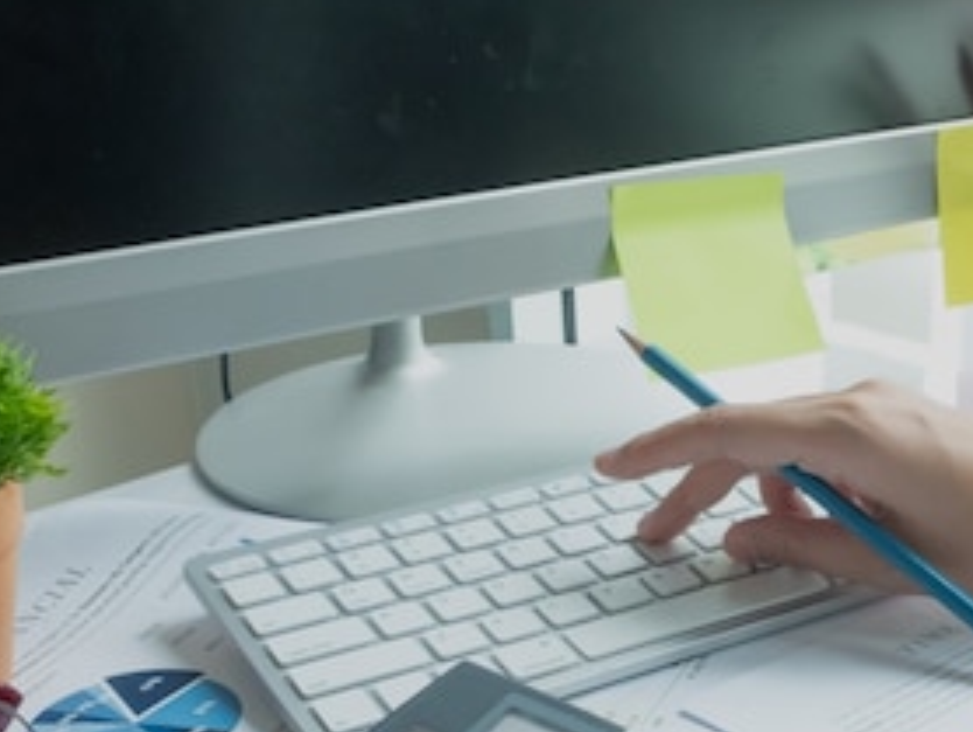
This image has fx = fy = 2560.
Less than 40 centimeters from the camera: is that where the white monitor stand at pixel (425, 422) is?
No.
